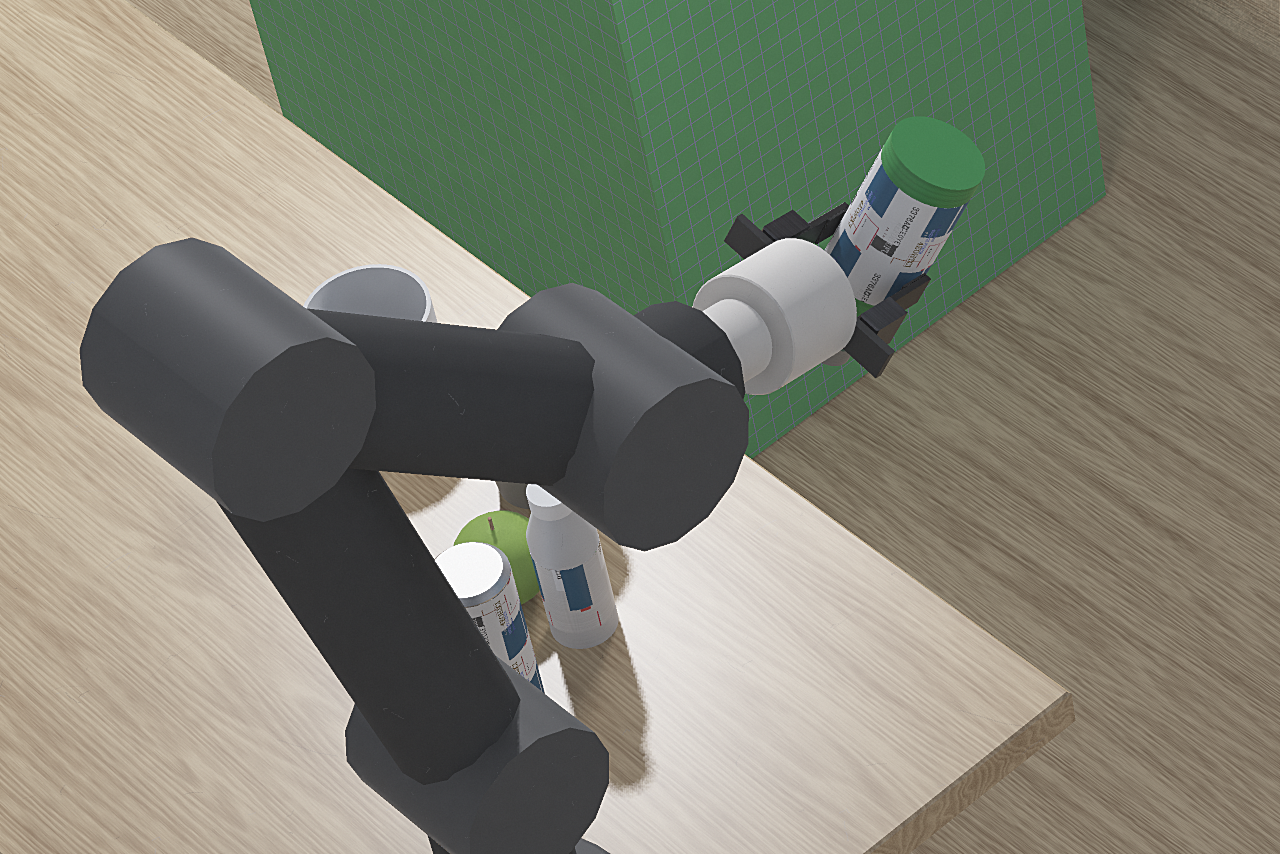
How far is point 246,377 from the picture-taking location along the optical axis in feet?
7.51

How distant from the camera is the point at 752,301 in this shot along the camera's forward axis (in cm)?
257.4

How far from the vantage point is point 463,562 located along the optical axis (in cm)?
283.2

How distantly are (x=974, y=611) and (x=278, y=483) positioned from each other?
5.560 feet

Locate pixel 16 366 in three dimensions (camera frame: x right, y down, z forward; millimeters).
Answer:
(-431, -42, 3215)

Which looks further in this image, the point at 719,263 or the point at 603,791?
the point at 719,263

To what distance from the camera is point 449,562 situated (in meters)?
2.83

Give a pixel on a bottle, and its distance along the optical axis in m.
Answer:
[904,210], 2.624 m

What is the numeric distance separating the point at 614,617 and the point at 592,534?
7.9 cm

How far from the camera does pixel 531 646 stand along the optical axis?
9.445ft

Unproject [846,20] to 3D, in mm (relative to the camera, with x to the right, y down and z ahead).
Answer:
(174, -342, 3913)

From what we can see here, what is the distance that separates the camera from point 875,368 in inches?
103.08

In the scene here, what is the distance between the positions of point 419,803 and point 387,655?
0.15 metres

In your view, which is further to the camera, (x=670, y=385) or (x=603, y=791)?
(x=603, y=791)

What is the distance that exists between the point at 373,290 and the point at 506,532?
0.25m

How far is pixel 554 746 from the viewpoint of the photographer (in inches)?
102.45

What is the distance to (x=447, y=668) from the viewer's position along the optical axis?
8.303 feet

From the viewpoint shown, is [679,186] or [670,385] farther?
[679,186]
